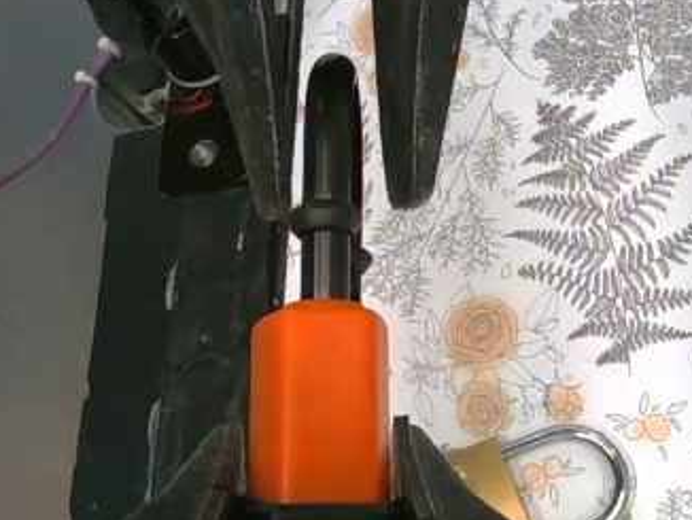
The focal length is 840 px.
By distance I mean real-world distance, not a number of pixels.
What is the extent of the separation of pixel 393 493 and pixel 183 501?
3.0 cm

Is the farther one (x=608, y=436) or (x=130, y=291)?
(x=130, y=291)

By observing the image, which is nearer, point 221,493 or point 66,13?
point 221,493

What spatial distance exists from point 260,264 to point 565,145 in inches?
7.37

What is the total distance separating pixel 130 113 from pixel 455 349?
11.69 inches

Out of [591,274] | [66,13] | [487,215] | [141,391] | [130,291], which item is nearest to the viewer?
[591,274]

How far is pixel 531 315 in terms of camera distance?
0.428 metres

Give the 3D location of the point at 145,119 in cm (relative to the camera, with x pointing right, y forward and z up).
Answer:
(-13.8, 58.2, 9.5)

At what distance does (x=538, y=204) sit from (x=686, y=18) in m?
0.131

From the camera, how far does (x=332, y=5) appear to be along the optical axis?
55.8cm

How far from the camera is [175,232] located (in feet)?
1.749

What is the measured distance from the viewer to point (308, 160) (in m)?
0.122

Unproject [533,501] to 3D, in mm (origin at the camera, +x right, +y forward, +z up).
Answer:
(89, 390, -115)

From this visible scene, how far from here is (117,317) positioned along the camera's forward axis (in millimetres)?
522

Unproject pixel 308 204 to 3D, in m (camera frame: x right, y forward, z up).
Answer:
(-0.005, 0.117, 0.007)

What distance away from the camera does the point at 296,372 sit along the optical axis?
4.18 inches

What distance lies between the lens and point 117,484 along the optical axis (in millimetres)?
473

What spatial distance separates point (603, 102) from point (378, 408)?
1.287ft

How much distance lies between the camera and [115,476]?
476 millimetres

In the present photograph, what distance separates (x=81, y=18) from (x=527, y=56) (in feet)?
1.148

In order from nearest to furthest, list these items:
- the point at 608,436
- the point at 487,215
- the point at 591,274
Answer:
the point at 608,436
the point at 591,274
the point at 487,215

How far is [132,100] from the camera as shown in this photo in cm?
59.2

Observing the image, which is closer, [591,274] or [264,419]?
[264,419]
